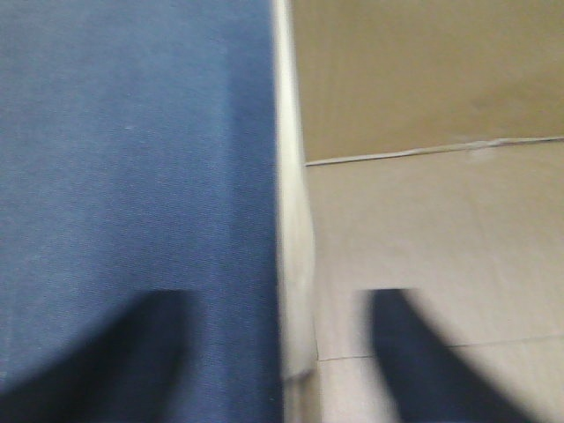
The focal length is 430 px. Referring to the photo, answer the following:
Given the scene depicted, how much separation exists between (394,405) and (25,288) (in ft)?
1.012

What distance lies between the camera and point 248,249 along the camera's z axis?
324 mm

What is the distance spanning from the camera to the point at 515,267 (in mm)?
308

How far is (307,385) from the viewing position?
10.41 inches

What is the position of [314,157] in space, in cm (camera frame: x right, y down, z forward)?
(3.4, -2.8, 35.2)

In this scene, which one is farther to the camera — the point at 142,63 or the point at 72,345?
the point at 142,63

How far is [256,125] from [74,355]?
305 millimetres

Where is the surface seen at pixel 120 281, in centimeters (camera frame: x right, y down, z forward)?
(-10.9, 6.5, 31.7)

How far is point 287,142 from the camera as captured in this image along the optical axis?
0.439 feet

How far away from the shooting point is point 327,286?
0.967 feet

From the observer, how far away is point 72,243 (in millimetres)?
332

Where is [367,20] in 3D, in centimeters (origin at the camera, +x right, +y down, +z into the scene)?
(5.0, -9.0, 23.0)

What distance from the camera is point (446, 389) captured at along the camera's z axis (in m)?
0.072

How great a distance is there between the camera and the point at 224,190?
0.349 m

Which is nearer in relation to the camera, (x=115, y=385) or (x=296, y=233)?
(x=115, y=385)

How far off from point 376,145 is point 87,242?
0.235 meters

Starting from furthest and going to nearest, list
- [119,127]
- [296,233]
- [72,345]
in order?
[119,127]
[72,345]
[296,233]

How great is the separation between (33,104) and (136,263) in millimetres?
185

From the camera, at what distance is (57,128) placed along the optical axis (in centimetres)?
37.9

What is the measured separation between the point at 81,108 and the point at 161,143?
0.082m

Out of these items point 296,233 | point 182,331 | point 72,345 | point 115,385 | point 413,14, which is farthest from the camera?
point 72,345

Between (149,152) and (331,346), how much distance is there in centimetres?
21.3

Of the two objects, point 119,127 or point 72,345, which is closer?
point 72,345
